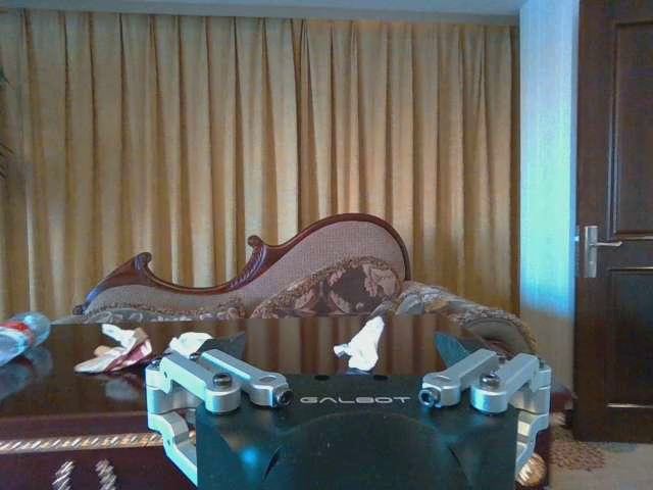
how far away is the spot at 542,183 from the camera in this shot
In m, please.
Its depth is about 2.10m.
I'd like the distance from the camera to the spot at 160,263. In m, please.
Approximately 2.52m.
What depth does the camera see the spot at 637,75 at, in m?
About 1.74m from the camera.
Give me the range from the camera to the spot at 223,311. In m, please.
1.83m, roughly.
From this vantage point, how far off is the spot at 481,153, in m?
I'd estimate 2.72m.
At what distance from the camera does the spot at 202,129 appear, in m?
It's 2.51m away.
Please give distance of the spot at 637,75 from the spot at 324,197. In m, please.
They're about 1.68m apart.
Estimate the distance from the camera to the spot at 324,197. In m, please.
I'd estimate 2.62m.
